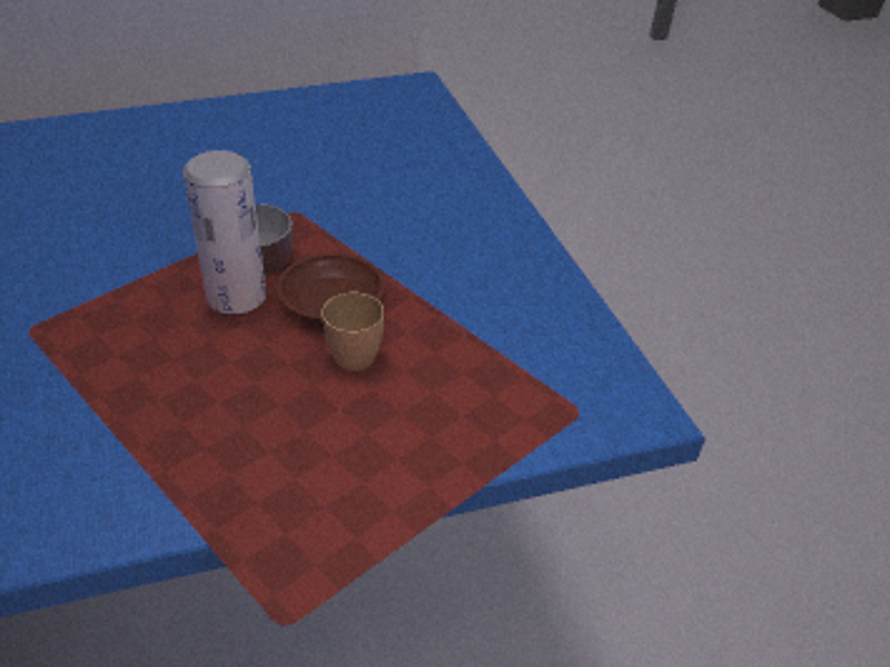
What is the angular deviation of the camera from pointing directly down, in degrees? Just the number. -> 50
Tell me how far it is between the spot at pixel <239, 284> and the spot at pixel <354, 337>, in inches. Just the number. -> 5.0
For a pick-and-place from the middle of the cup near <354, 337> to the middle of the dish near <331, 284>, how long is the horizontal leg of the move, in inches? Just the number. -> 3.2
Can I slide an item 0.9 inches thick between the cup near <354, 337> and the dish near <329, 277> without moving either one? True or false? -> false
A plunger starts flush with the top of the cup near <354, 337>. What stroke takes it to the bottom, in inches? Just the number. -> 1.6
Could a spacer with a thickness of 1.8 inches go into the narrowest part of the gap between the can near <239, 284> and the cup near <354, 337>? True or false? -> true
